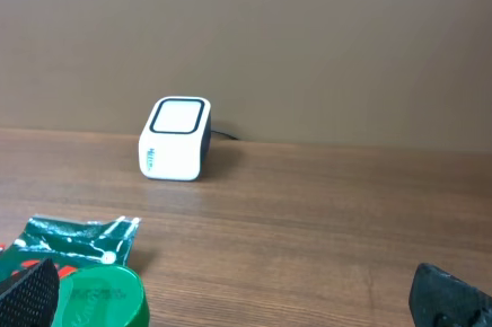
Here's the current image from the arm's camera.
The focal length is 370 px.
Horizontally, the packet at pixel x=88, y=244 is offset from the gripper to the left.
From the viewpoint of this photo, the packet at pixel x=88, y=244 is 36.5cm away.
